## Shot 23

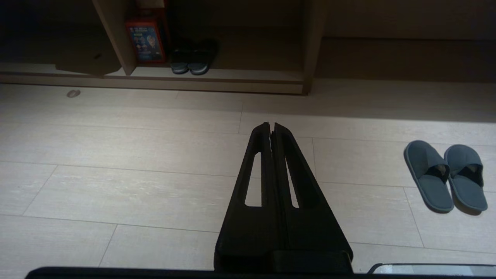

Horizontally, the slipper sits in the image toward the right.
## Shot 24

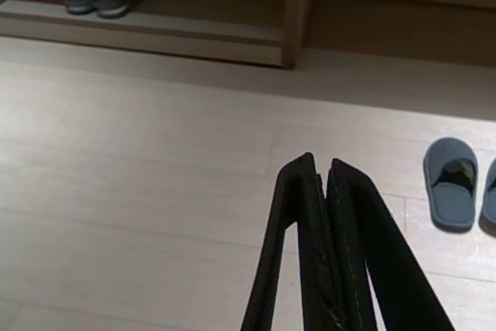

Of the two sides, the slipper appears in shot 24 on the right.
